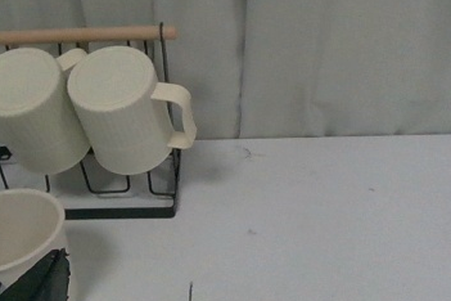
Prompt: Teleop here, how wide is the cup at (118, 98) so I can set the jaws? (Unit: inches) Tell me briefly.
Response: About 3.5 inches across.

Prompt: Say the depth of the cup at (118, 98). (Unit: inches) Tell me briefly.
Response: About 16.5 inches.

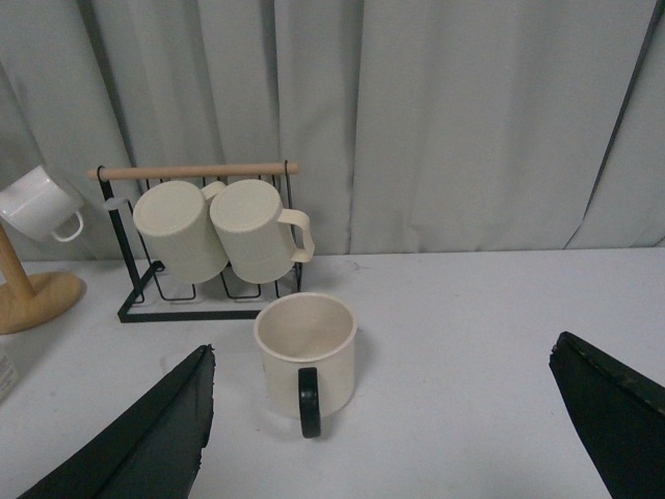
Prompt: Say the depth of the cup at (306, 330). (Unit: inches) Tell me briefly.
Response: About 17.4 inches.

